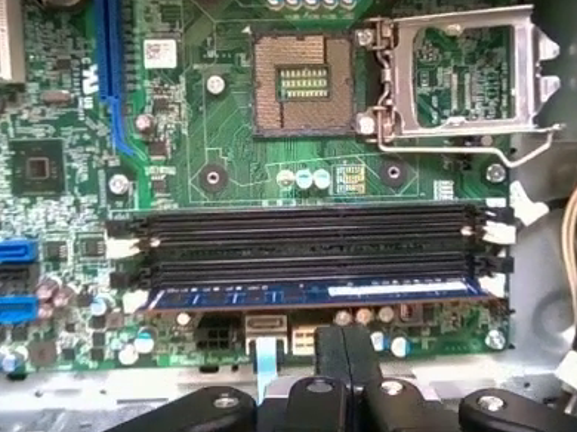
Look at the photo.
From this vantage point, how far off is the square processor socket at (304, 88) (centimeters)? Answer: 24.0 centimeters
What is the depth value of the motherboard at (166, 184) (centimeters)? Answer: 24.2 centimeters
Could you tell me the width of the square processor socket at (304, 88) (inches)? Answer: 1.6 inches
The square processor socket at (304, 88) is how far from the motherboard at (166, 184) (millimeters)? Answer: 69 millimeters
